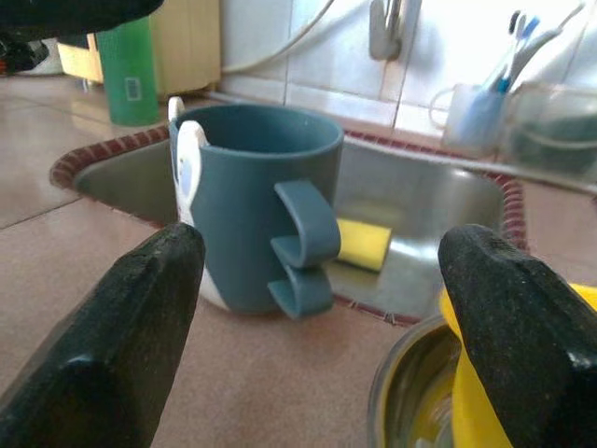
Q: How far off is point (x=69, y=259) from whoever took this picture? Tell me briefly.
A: Point (x=69, y=259) lies at roughly 22.7 centimetres from the camera.
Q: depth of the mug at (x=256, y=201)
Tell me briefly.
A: In camera coordinates, the mug at (x=256, y=201) has a depth of 15.0 centimetres.
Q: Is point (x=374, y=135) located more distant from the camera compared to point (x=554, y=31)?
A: yep
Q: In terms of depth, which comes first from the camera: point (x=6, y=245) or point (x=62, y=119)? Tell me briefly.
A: For point (x=6, y=245) versus point (x=62, y=119), closer to the camera is point (x=6, y=245).
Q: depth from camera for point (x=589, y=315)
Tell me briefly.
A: The estimated depth of point (x=589, y=315) from the camera is 6.0 centimetres.
